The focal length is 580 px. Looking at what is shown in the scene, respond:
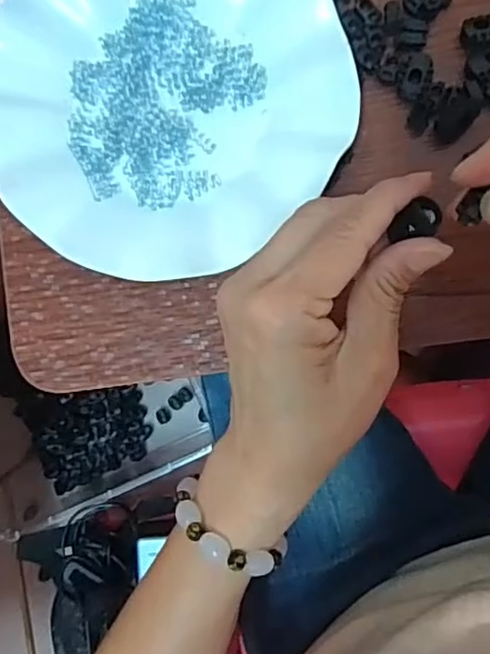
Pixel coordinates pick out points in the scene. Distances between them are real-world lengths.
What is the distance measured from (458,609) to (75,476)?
60.8 cm

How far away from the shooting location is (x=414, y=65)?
0.971ft

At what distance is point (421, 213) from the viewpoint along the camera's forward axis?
219 millimetres

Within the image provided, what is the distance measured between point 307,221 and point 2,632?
85.8 cm

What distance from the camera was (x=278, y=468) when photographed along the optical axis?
22.7cm

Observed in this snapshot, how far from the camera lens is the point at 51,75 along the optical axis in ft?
1.018

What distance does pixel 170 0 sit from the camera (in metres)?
0.308

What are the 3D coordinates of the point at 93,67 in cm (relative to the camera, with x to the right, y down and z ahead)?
(-7.9, -13.6, 31.3)

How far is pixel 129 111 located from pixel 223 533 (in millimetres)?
216

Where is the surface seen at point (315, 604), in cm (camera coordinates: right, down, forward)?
(4.9, 19.2, 40.0)

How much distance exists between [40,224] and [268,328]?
154 millimetres

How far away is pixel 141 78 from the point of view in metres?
0.312

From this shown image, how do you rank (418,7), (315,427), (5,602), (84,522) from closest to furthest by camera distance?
(315,427) < (418,7) < (84,522) < (5,602)

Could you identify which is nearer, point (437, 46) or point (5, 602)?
point (437, 46)

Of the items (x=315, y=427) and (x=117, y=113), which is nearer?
(x=315, y=427)

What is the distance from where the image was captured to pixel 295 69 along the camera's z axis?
299 mm

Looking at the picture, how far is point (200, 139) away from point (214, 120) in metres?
0.012

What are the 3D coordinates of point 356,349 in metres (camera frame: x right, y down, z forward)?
(0.043, 0.009, 0.222)

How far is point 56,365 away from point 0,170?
0.341ft

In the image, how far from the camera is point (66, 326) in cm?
32.0

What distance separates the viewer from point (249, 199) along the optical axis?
30.0cm

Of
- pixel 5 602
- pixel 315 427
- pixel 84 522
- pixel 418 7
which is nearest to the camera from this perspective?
pixel 315 427

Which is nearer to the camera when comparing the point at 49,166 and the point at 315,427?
the point at 315,427
